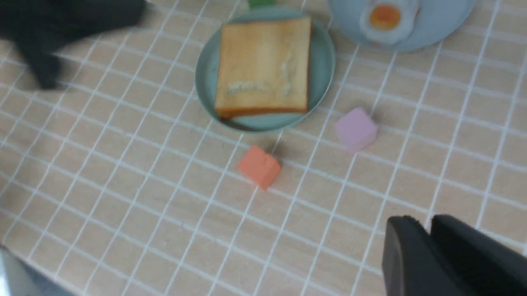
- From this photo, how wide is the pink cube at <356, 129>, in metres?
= 0.046
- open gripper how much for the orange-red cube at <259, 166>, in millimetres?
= 49
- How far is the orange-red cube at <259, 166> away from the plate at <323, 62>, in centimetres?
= 17.5
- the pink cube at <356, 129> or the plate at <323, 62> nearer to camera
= pink cube
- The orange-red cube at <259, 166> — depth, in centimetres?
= 43.8
